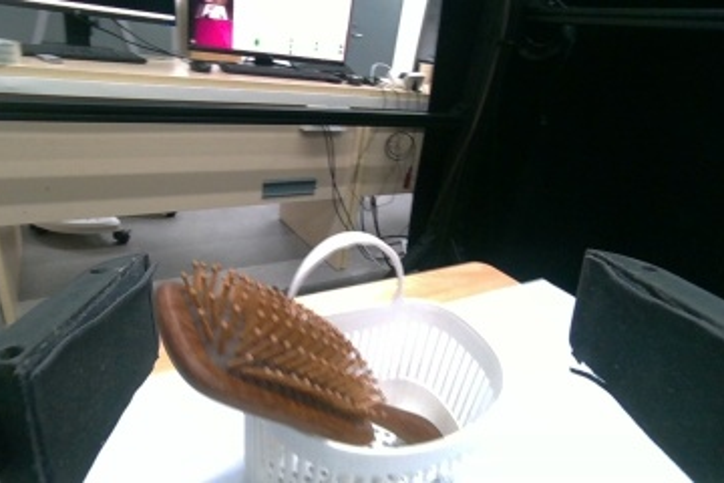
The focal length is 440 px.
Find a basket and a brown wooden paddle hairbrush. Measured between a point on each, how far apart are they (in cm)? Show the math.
Basket: at (431, 359), depth ≈ 32.5 cm
Brown wooden paddle hairbrush: at (262, 357), depth ≈ 18.0 cm
Gap in the image plane ≈ 11.4 cm
Depth gap = 32.5 - 18.0 = 14.5 cm
Distance = sqrt(gap in the image plane^2 + depth gap^2) = sqrt(11.4^2 + 14.5^2) = 18.4 cm
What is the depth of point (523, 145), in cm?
141.4
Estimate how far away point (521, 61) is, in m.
1.32
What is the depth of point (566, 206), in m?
1.35
